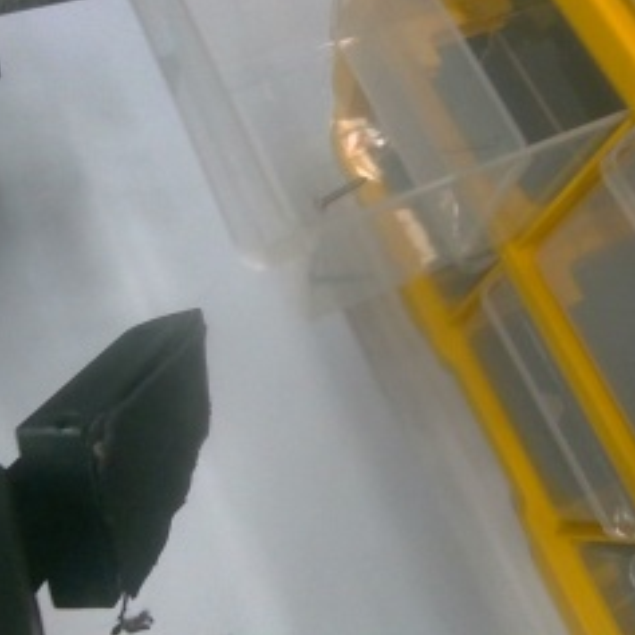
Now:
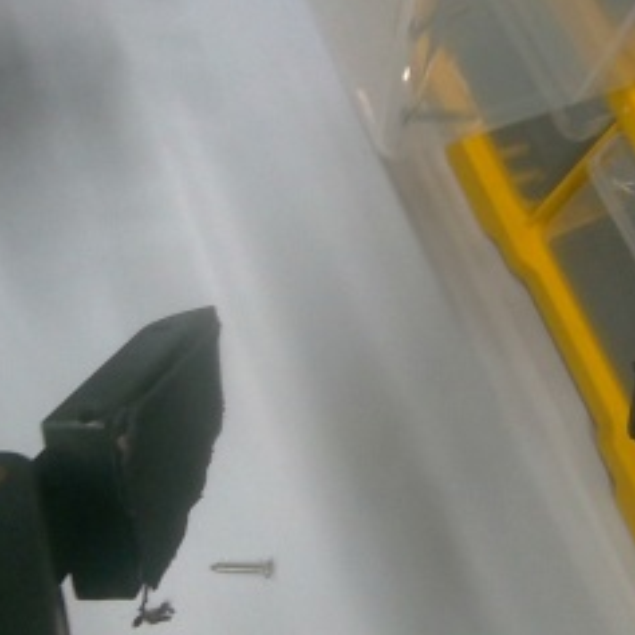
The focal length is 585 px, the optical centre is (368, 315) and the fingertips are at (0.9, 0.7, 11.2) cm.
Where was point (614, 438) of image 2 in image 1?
[528, 511]
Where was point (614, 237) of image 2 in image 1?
[507, 357]
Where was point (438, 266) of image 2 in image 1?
[374, 360]
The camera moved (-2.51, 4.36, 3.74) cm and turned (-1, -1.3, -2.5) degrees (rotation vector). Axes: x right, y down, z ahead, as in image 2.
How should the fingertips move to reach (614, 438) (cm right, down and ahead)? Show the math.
Same point in image 1: (528, 511)
Lens distortion: small
With the camera's turn undone = (528, 511) rotated by (1, 1.3, 2.5) degrees = (533, 508)
Parallax in x = 533 − 614 = -81 px
Pixels from centre = 533 − 368 = 165 px
Depth = (focal length × move right − pixels from centre × move ahead) ÷ parallax = (585 × (-2.51) − 165 × 3.74) ÷ (-81) = (-1468.35 − 617.1) ÷ (-81) = -2085.45 ÷ (-81) = 25.7 cm
Right of the camera = (x − centre x) × depth ÷ focal length = (614 − 368) × 25.7 ÷ 585 = 10.8 cm
Down from the camera = (y − centre y) × depth ÷ focal length = (438 − 315) × 25.7 ÷ 585 = 5.4 cm
Offset = (right, down, depth) − fingertips = (10.8, 5.4, 25.7) − (0.9, 0.7, 11.2) = (9.9, 4.7, 14.5) cm
Would closing now pinch that exact spot? no
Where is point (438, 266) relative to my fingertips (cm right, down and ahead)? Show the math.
Same point in image 1: (374, 360)
Lens distortion: small
With the camera's turn undone = (374, 360) rotated by (1, 1.3, 2.5) degrees = (386, 350)
Parallax in y = 350 − 266 = 84 px
Pixels from centre = 350 − 315 = 35 px
Depth = (focal length × move down − pixels from centre × move ahead) ÷ parallax = (585 × 4.36 − 35 × 3.74) ÷ 84 = (2550.6 − 130.9) ÷ 84 = 2419.7 ÷ 84 = 28.8 cm
Right of the camera = (x − centre x) × depth ÷ focal length = (438 − 368) × 28.8 ÷ 585 = 3.4 cm
Down from the camera = (y − centre y) × depth ÷ focal length = (266 − 315) × 28.8 ÷ 585 = -2.4 cm
Offset = (right, down, depth) − fingertips = (3.4, -2.4, 28.8) − (0.9, 0.7, 11.2) = (2.5, -3.1, 17.6) cm
Would closing now pinch that exact spot? no
